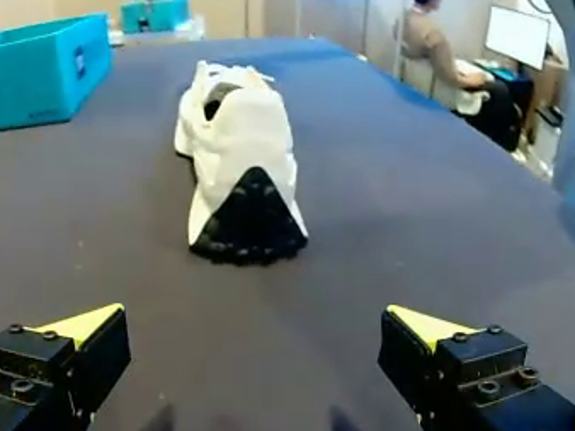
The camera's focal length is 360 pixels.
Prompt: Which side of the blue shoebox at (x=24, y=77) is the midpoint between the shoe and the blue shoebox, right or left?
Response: right

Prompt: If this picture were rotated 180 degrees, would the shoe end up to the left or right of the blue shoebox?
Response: left

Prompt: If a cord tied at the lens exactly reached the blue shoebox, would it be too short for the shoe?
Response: no

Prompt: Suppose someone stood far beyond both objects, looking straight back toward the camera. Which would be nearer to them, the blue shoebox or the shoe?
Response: the blue shoebox

